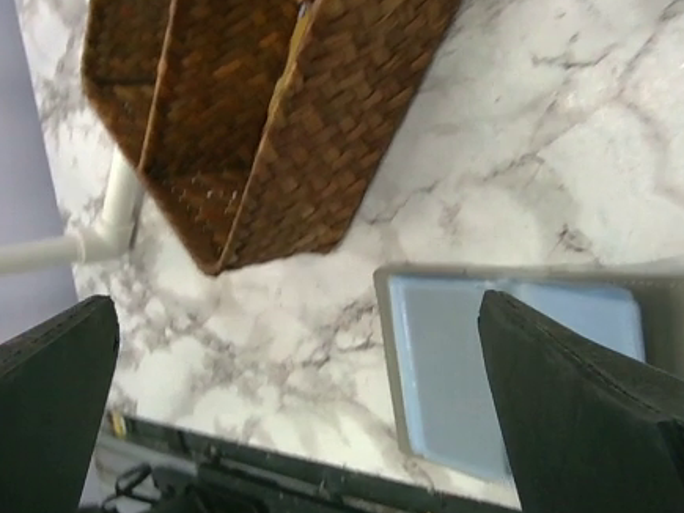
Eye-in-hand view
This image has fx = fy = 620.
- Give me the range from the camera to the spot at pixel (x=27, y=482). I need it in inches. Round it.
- Roughly 4 in
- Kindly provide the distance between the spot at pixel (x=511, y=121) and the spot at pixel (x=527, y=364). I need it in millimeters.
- Roughly 166 mm
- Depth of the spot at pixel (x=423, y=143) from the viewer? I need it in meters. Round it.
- Roughly 0.30 m
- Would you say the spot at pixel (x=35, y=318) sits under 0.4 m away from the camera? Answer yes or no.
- No
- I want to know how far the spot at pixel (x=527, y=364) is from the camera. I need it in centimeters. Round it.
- Roughly 12 cm
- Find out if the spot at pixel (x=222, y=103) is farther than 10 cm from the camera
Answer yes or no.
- Yes
